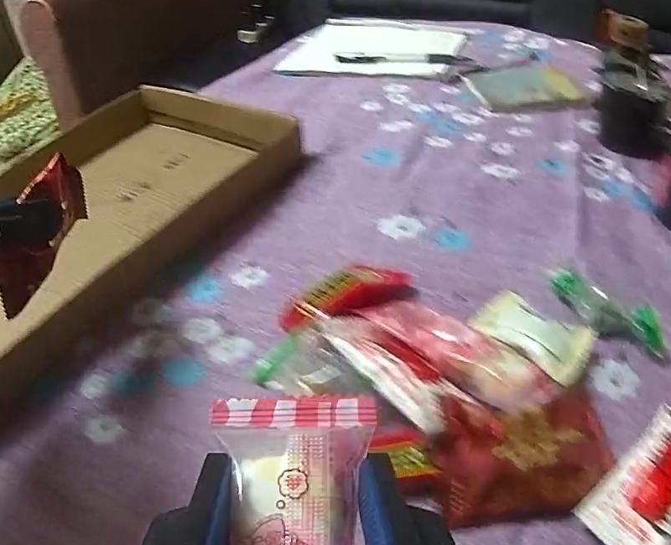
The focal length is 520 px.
range to the point at x=552, y=124 = 40.4 centimeters
the point at x=16, y=42 distance from viewpoint = 265.5 centimeters
the point at x=23, y=459 distance from viewpoint = 21.0 centimeters
depth of the point at x=28, y=135 = 162.0 centimeters
